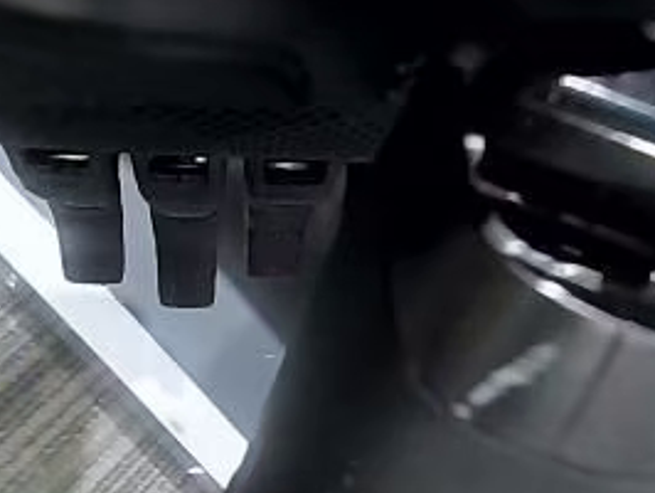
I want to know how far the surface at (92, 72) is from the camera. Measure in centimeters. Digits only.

6.1

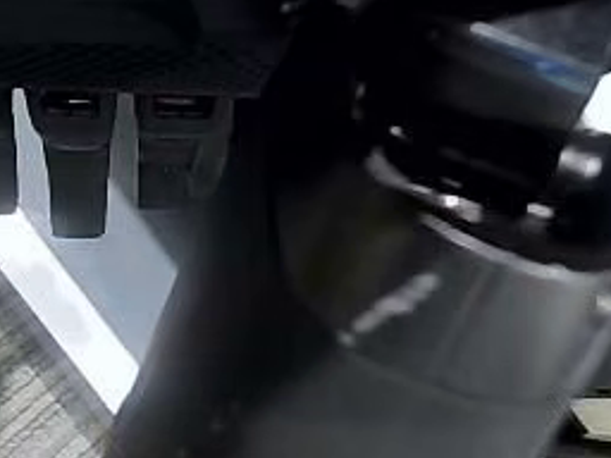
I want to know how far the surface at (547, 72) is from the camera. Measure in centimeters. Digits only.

6.9

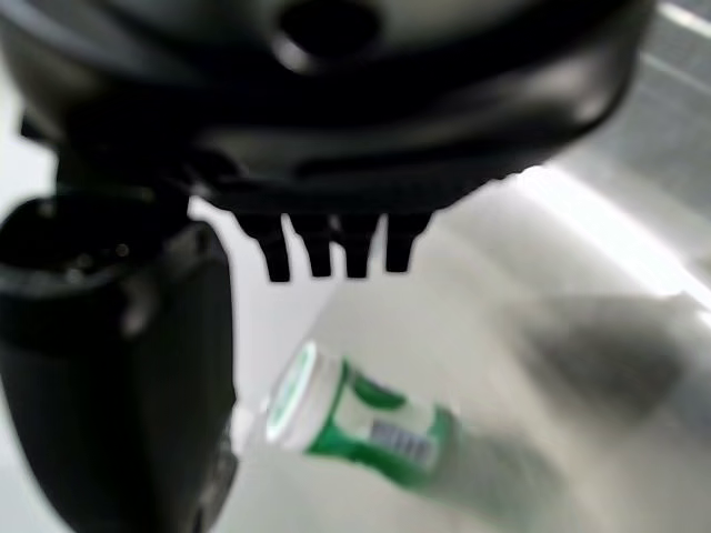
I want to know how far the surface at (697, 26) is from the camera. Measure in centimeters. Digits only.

14.1

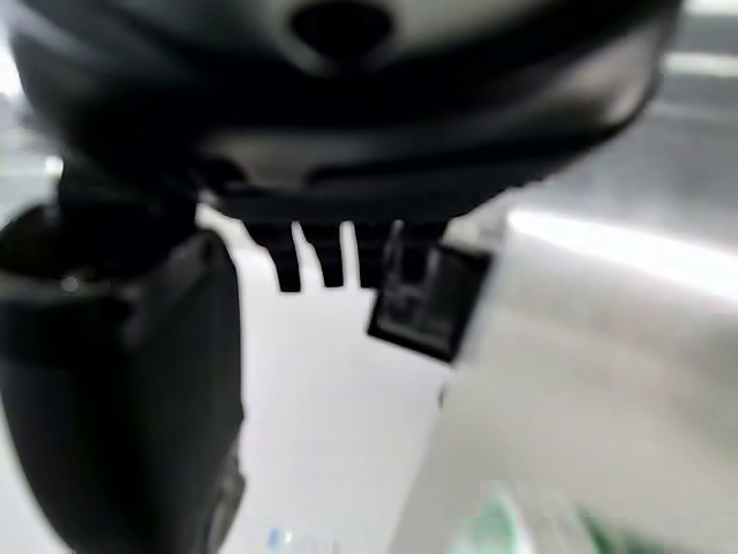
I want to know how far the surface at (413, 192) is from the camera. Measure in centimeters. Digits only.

6.4

